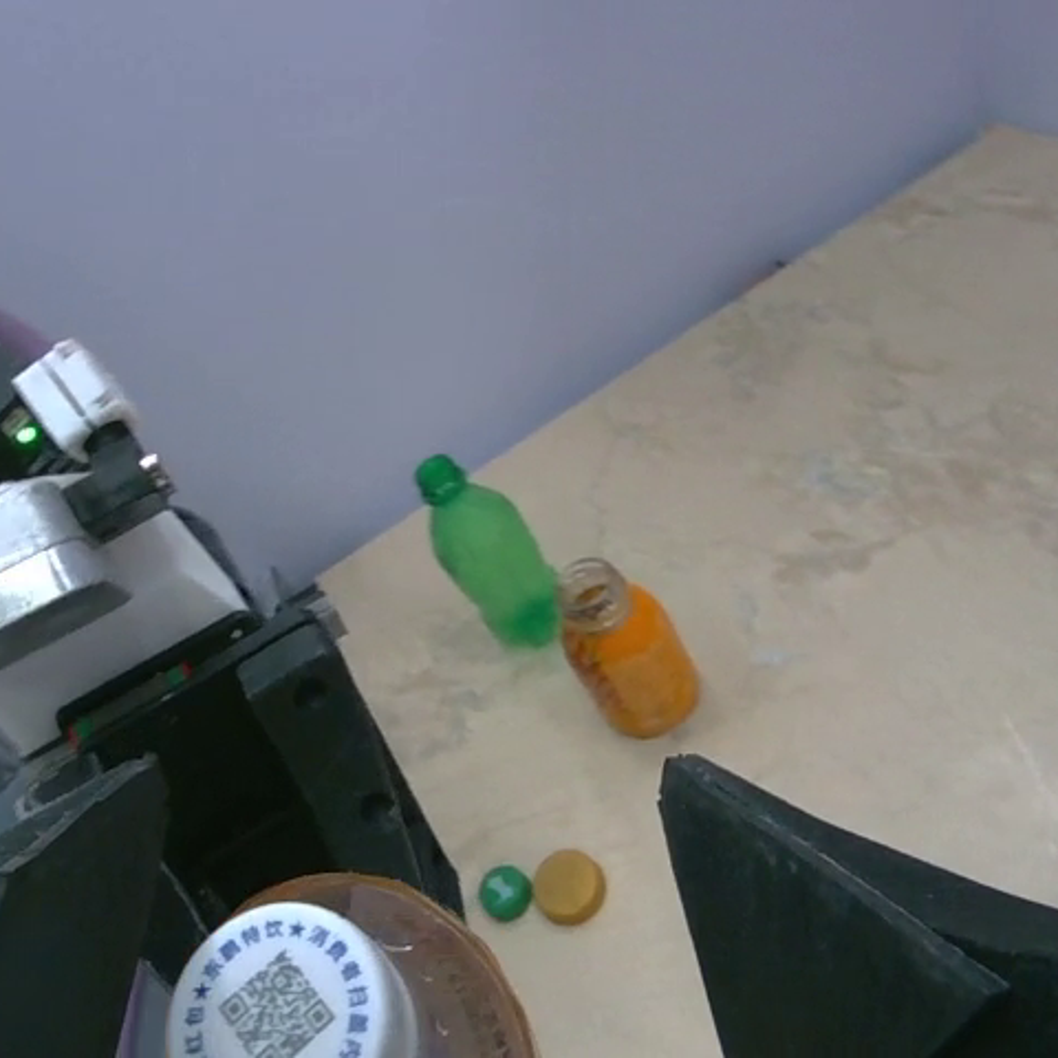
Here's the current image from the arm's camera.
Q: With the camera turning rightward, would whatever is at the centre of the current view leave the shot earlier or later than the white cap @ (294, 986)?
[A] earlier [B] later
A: B
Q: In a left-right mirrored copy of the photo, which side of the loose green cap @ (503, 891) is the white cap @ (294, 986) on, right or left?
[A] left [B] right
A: B
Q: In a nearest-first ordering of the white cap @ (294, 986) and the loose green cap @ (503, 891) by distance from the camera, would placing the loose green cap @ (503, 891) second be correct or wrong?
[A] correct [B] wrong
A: A
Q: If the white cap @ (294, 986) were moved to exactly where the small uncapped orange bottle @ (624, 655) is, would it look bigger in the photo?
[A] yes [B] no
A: B
